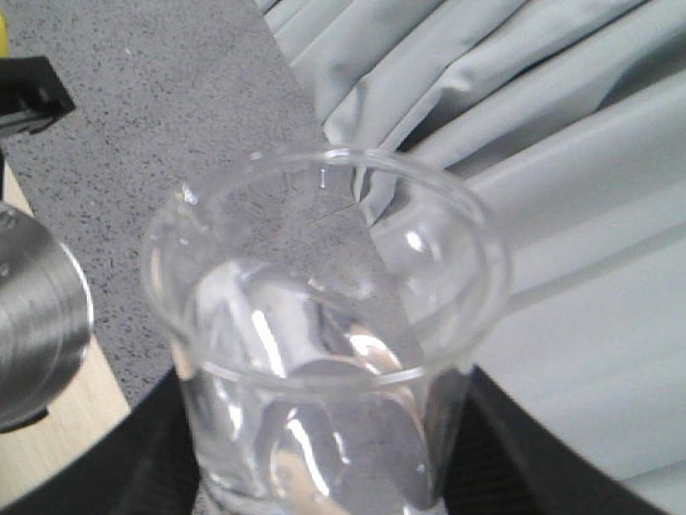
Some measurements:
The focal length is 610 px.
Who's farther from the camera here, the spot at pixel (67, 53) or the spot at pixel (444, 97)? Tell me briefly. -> Looks like the spot at pixel (444, 97).
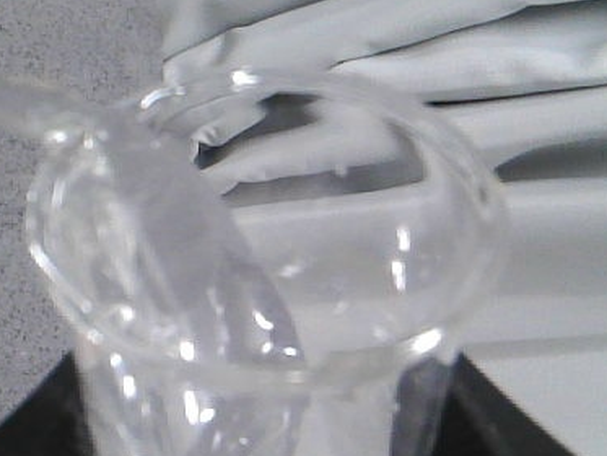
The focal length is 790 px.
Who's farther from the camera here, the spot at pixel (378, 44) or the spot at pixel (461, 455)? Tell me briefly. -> Looks like the spot at pixel (378, 44).
